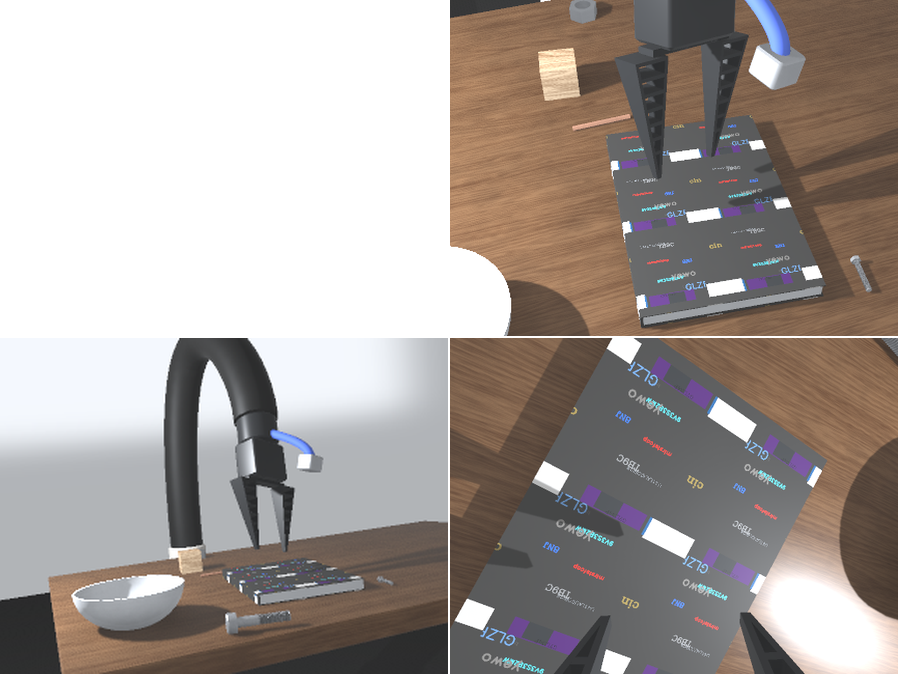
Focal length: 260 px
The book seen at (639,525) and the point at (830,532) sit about 15.1 cm from each other.
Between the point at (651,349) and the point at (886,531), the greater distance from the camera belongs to the point at (886,531).
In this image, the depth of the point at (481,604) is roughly 14.0 cm.
